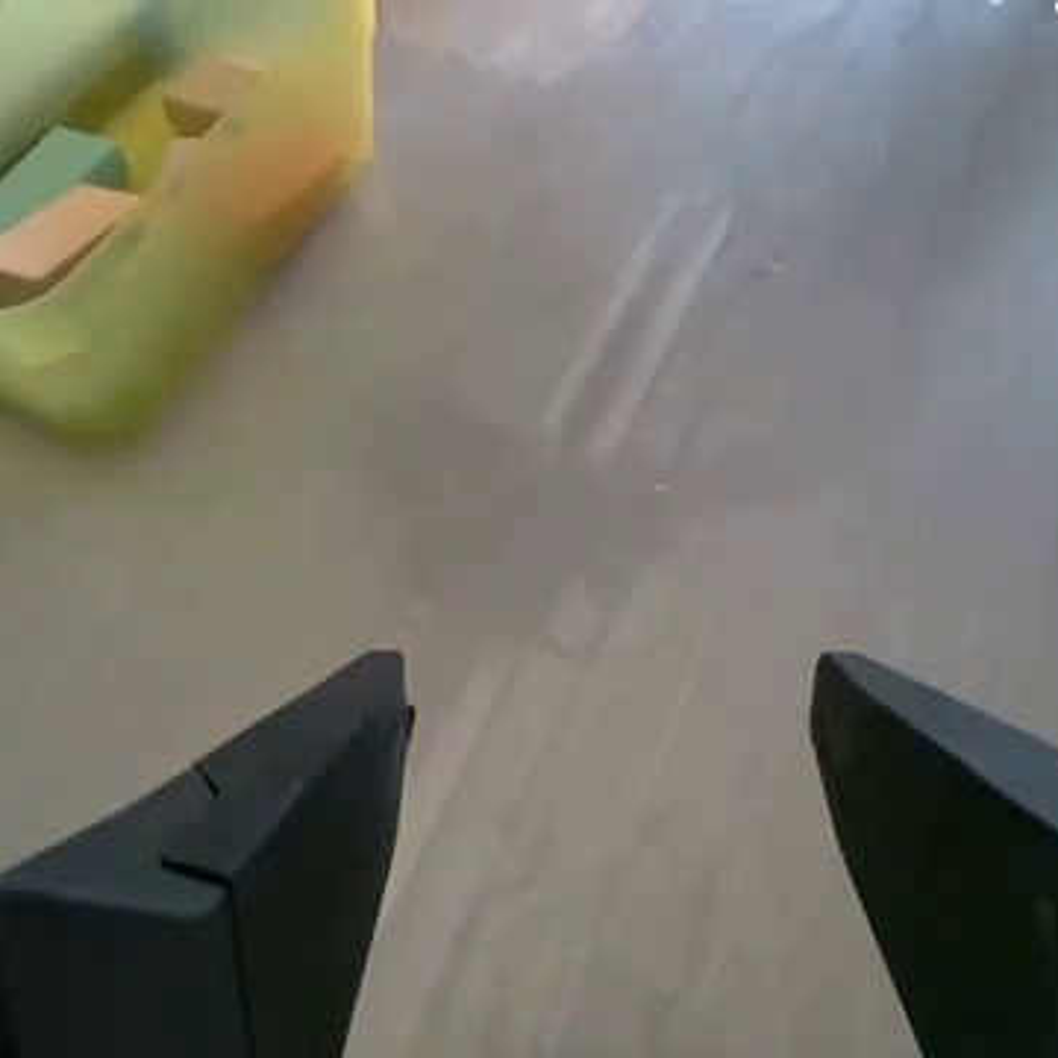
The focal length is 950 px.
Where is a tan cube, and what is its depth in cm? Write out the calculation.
Location: (207, 89)
Endpoints: (167, 123), (239, 61)
Apparent size = sqrt((239 - 167)^2 + (123 - 61)^2) = 95 px
Real size ≈ 3.7 cm
Depth = focal length * real size / apparent size = 950 * 3.7 / 95 = 37.0 cm
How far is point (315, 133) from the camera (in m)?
0.32
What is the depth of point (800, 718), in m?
0.24
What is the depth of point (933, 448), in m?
0.28
